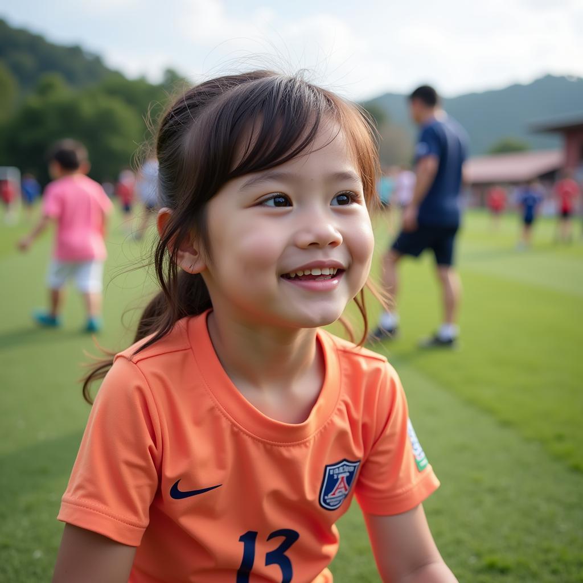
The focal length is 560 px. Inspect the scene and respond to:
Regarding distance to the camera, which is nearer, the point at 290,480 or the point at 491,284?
the point at 290,480

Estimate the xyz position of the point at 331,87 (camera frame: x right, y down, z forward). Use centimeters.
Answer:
(11, -53, 148)

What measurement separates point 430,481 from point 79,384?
3.31m

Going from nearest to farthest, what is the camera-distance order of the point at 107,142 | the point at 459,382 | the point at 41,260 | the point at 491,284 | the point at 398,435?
1. the point at 398,435
2. the point at 459,382
3. the point at 491,284
4. the point at 41,260
5. the point at 107,142

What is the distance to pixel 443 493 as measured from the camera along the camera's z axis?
271cm

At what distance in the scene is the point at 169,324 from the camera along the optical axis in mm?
1486

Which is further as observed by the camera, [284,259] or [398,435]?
[398,435]

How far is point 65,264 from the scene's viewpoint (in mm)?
5852

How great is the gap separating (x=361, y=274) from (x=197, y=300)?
546 mm

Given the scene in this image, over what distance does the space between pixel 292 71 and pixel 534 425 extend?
2.83m

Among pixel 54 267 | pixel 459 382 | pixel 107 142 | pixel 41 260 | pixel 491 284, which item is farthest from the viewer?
pixel 107 142

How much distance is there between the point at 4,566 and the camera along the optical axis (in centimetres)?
208

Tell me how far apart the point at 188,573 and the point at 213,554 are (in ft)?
0.30

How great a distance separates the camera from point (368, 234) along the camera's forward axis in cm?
131

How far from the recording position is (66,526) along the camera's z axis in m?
1.18

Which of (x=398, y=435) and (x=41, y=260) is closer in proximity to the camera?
(x=398, y=435)

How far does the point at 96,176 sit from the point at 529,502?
72.7 m

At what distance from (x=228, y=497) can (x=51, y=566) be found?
4.06ft

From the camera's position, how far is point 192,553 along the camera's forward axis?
4.26ft

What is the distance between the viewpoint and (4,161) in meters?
66.1

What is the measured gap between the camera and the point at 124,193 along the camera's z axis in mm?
22875

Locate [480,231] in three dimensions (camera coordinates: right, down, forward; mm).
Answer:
(7521, -2386, 22375)

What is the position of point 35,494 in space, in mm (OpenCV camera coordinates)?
(-1190, 942, 2613)
